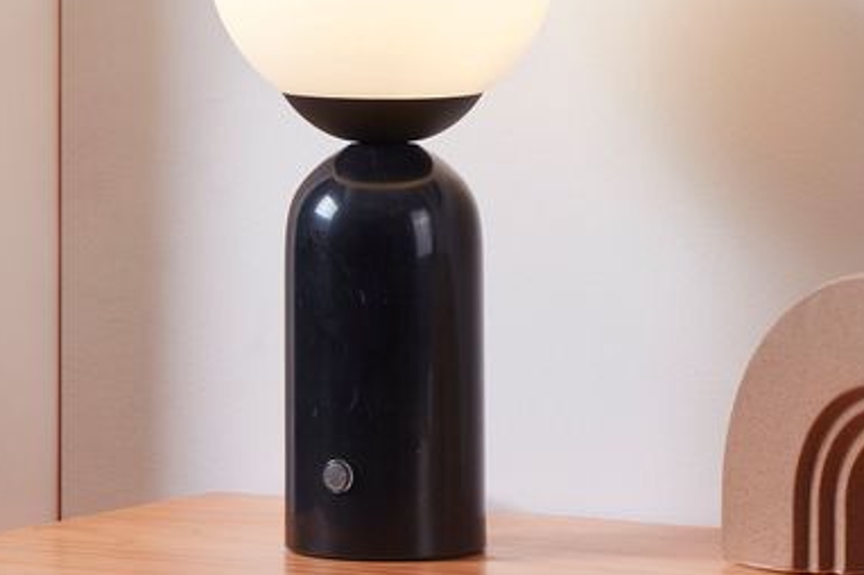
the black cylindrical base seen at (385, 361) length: 0.2 m
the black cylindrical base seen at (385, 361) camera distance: 1.6 m
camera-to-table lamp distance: 1.6 m
